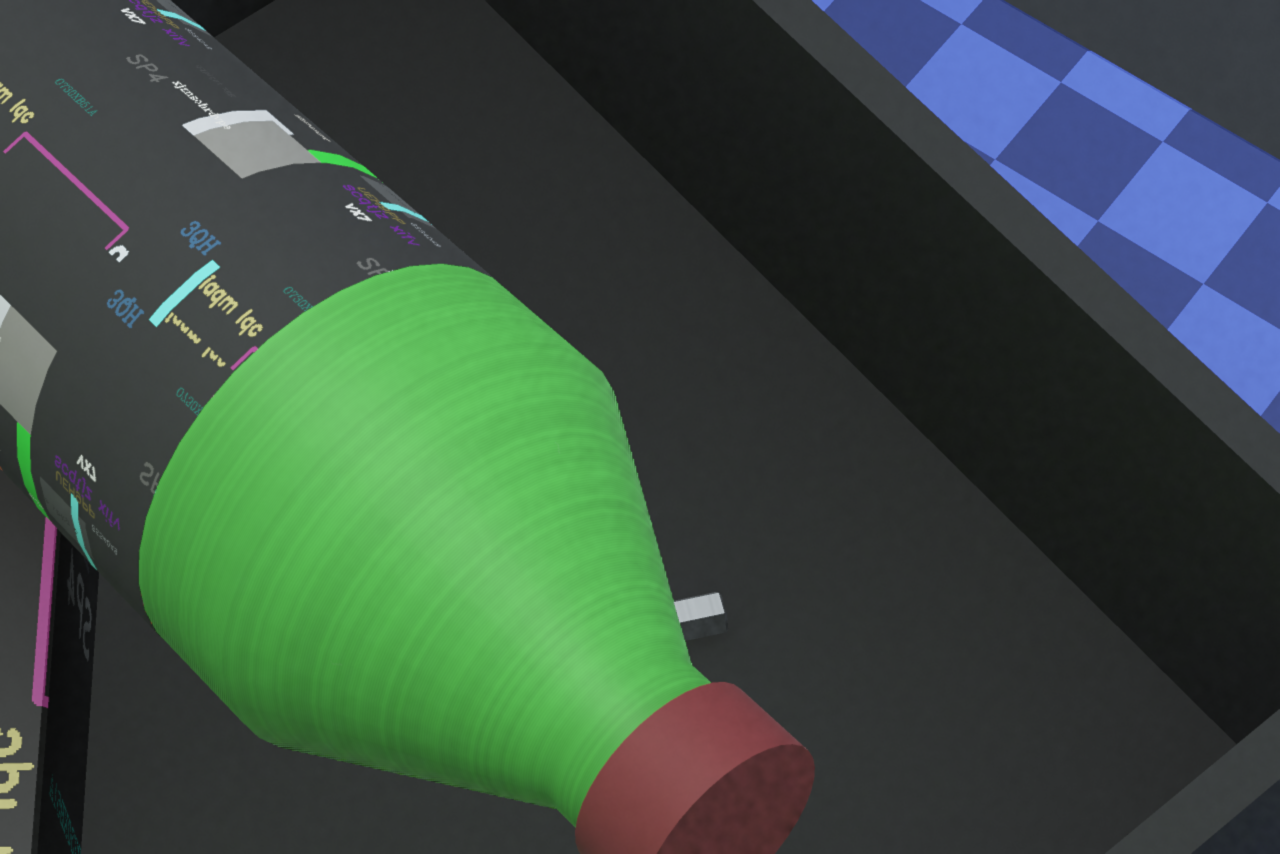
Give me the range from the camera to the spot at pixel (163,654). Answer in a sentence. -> The range from the camera to the spot at pixel (163,654) is 50.2 cm.
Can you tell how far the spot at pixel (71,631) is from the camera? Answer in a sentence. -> Along the camera's viewing axis, the spot at pixel (71,631) is 47.8 cm out.
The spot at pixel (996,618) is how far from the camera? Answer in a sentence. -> The photo places the spot at pixel (996,618) at a depth of 50.9 cm.
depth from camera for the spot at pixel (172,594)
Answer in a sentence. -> From where the picture was taken, the spot at pixel (172,594) is about 39.6 cm away.
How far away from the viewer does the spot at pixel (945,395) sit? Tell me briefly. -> The spot at pixel (945,395) sits 51.1 cm from the camera.
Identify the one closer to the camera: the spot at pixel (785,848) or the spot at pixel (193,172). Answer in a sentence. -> When the spot at pixel (785,848) and the spot at pixel (193,172) are compared by distance to the camera, the closer is the spot at pixel (193,172).
